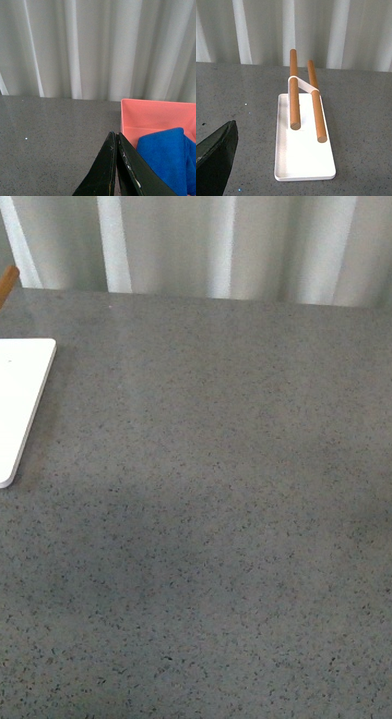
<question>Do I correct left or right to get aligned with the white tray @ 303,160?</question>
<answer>Left.</answer>
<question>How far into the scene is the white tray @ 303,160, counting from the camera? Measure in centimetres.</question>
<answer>Roughly 41.7 cm.</answer>
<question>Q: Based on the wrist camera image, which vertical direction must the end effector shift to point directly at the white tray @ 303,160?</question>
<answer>Down.</answer>
